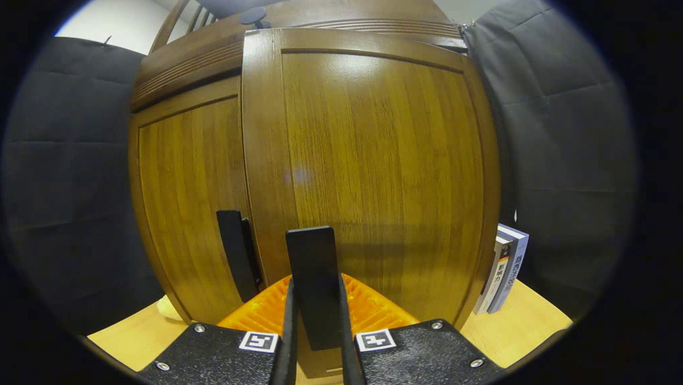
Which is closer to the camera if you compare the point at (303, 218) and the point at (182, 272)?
That's the point at (303, 218).
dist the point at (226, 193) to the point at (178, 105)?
I'd say 16.7 cm.
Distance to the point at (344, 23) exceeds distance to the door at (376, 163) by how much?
3.1 cm, approximately.
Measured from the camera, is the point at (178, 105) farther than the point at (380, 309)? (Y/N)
Y
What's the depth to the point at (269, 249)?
The depth is 14.8 cm.
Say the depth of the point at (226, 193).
Around 22.7 cm.
